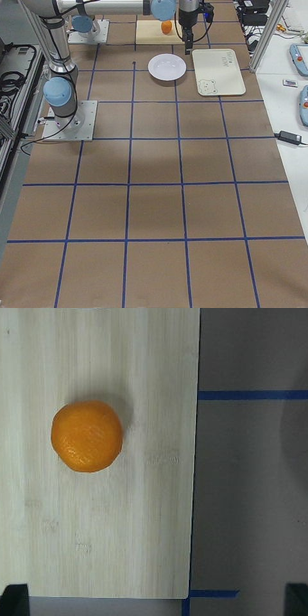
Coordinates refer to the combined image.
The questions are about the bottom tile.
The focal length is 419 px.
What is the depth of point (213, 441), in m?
0.466
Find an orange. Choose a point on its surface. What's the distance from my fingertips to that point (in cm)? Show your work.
Where the fingertips would meet: at (153, 594), depth: about 16.0 cm
Orange: at (86, 435), depth: about 38.6 cm
Ahead = object depth - fingertip depth = 38.6 - 16.0 = 22.6 cm
Right of the fingertips: about -4.3 cm
Down from the fingertips: about -6.5 cm
Distance = sqrt(ahead^2 + right^2 + down^2) = sqrt(22.6^2 + (-4.3)^2 + (-6.5)^2) = 23.9 cm
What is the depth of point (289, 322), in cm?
43.9
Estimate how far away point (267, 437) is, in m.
0.464
